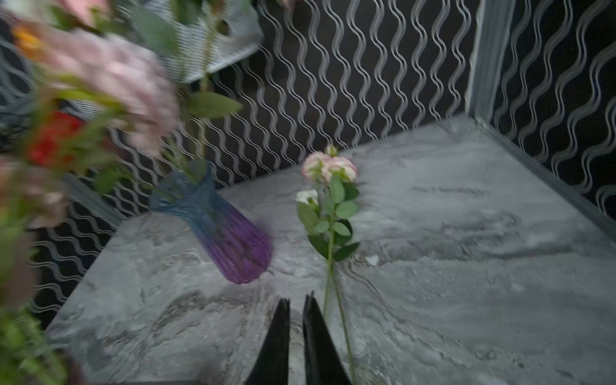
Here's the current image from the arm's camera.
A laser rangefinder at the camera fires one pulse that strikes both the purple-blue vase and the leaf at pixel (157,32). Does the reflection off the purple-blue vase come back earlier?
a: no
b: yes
a

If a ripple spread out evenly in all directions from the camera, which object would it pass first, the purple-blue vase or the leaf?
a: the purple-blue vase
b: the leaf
b

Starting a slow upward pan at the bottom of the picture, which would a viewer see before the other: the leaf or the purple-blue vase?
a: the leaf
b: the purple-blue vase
b

